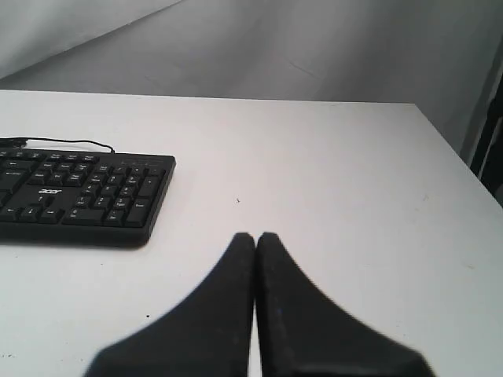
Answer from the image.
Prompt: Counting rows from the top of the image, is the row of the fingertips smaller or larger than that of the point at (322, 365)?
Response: Smaller

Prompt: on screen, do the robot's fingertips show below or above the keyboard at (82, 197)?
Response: Below

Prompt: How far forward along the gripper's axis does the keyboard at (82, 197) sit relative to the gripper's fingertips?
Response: 0.241 meters

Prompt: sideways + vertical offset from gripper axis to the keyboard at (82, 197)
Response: Left by 0.159 meters, down by 0.078 meters

